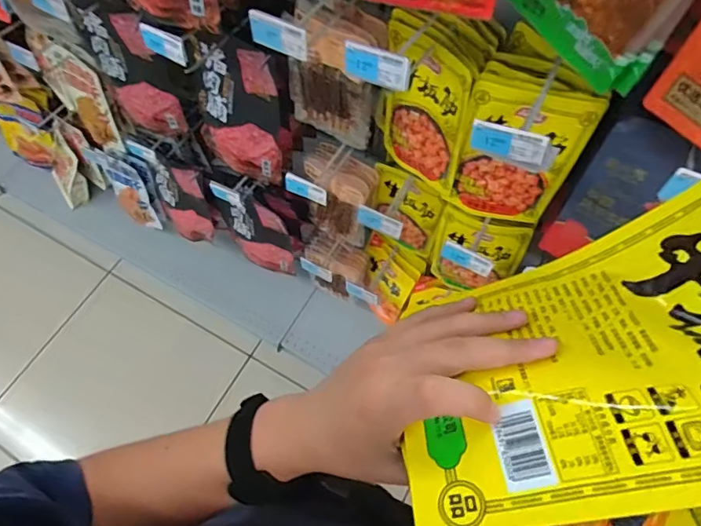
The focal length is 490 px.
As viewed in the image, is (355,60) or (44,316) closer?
(355,60)

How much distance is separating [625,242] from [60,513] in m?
0.40

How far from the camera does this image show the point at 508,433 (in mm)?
250

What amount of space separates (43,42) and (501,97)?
111.8 centimetres

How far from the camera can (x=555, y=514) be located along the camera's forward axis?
0.731 feet

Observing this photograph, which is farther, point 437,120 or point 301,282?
point 301,282

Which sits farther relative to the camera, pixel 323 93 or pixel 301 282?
pixel 301 282

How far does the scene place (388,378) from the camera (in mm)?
275

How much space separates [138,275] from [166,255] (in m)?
0.14

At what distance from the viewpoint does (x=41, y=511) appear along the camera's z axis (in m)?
0.28

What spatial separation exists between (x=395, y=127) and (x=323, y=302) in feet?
2.46

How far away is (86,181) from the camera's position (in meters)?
1.57

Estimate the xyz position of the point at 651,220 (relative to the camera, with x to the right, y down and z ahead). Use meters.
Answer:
(0.185, -0.026, 0.309)

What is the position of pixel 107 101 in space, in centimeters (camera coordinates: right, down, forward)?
(-59.7, -39.5, 115.9)

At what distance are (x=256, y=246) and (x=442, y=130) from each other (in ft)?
2.20

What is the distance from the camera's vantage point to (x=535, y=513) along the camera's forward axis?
0.23 meters

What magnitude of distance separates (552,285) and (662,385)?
9.9cm

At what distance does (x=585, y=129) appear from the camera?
670mm

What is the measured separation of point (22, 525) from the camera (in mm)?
264

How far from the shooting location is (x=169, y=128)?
110.1cm

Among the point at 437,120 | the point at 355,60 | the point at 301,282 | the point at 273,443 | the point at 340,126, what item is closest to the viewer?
the point at 273,443

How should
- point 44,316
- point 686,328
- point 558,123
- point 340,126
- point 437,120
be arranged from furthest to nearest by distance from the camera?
point 44,316
point 340,126
point 437,120
point 558,123
point 686,328

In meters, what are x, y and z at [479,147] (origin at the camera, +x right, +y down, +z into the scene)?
(0.146, -0.132, 0.563)
